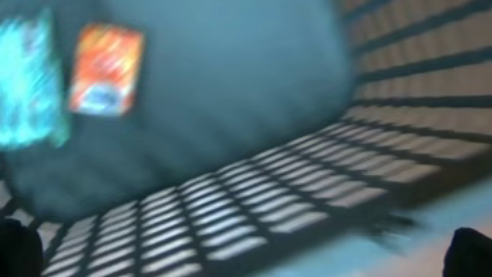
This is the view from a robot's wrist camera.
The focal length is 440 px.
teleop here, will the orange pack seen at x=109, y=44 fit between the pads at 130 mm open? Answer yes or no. yes
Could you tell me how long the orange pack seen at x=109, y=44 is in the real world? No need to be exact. 82 mm
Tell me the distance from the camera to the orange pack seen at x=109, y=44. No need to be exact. 405 mm
